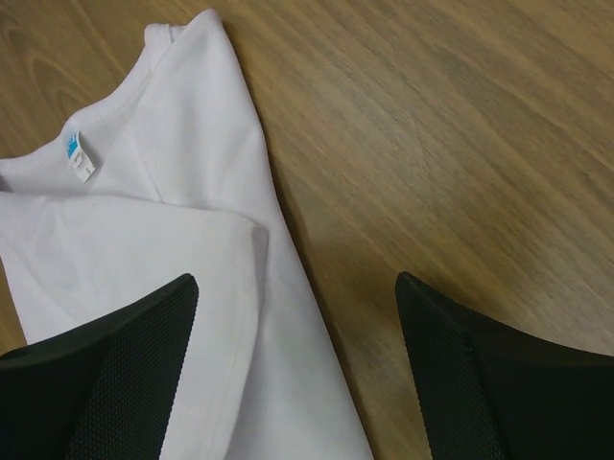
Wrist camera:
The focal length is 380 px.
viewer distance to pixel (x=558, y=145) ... 6 in
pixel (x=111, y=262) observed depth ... 9 in
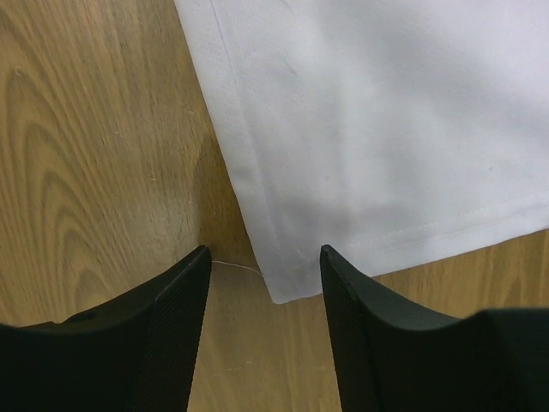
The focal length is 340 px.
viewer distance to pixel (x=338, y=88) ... 5 in
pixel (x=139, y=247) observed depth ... 6 in
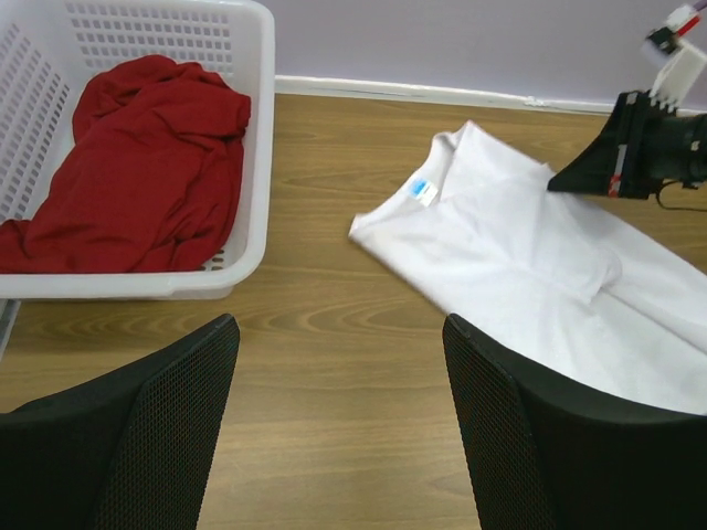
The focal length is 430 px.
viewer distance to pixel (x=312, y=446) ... 14 in
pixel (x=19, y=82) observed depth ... 16 in
